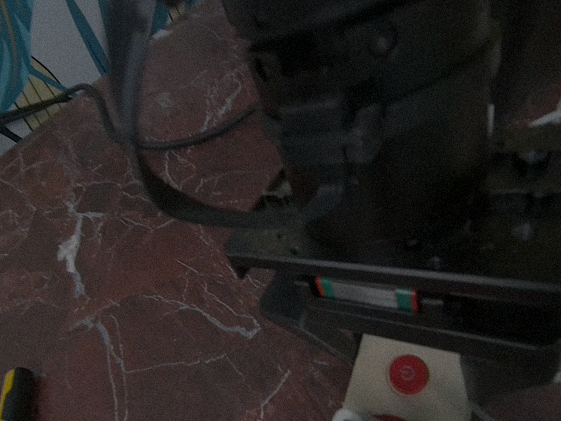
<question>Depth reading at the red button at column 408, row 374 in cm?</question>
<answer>15.5</answer>
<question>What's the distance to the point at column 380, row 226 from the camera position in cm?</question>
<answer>9.7</answer>
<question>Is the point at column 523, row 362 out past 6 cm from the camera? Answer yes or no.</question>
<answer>Yes.</answer>
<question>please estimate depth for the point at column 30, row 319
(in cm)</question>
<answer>27.1</answer>
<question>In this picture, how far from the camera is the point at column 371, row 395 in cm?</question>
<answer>15.5</answer>
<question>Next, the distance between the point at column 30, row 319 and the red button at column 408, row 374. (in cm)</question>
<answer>27.3</answer>
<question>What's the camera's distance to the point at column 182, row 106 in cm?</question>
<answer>39.2</answer>
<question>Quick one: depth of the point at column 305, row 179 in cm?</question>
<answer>9.4</answer>
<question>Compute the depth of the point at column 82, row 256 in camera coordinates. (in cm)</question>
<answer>29.8</answer>
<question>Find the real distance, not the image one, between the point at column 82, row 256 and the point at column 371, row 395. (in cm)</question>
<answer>25.0</answer>
